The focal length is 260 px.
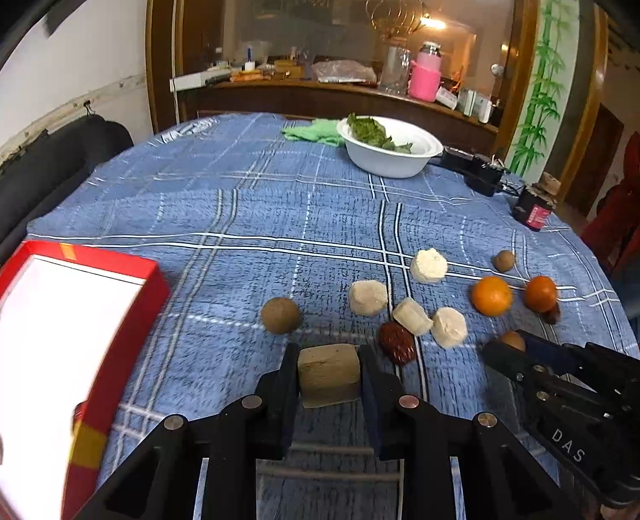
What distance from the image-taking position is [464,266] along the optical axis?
0.213m

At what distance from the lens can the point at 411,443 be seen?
59 millimetres

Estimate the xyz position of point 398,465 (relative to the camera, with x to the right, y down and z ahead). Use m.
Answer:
(0.040, 0.102, 0.096)

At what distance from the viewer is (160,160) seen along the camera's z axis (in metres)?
0.350

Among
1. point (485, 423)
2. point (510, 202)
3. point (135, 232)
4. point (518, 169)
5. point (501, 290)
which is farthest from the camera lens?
point (518, 169)

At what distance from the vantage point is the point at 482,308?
0.545 ft

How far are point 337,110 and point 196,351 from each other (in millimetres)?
725

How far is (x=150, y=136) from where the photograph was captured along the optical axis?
110.4cm

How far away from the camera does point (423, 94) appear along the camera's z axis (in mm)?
568

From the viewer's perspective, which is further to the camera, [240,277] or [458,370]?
[240,277]

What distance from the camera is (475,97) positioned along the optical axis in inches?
19.64

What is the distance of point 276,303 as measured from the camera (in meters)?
0.147

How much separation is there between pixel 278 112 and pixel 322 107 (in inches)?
5.93

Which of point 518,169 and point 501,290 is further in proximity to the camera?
point 518,169

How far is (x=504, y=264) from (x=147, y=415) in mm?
305

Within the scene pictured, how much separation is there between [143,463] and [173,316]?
12.1cm

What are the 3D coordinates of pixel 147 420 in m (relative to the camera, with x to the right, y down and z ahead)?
(-0.096, 0.085, 0.099)

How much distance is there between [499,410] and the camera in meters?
0.116

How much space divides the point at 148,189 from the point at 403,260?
12.45 inches

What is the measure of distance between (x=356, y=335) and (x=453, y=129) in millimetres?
688

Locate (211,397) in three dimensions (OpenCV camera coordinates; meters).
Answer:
(-0.059, 0.072, 0.117)

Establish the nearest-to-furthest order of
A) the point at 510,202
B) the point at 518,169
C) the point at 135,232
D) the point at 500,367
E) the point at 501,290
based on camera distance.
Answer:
1. the point at 500,367
2. the point at 501,290
3. the point at 135,232
4. the point at 510,202
5. the point at 518,169

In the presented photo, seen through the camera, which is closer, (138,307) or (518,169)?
(138,307)
